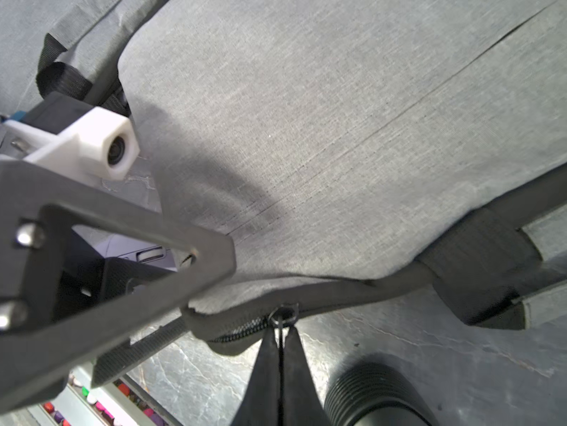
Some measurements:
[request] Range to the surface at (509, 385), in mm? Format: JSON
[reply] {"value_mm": 146}
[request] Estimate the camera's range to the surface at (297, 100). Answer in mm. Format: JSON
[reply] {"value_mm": 144}
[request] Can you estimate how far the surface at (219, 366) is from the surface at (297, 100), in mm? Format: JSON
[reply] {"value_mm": 187}
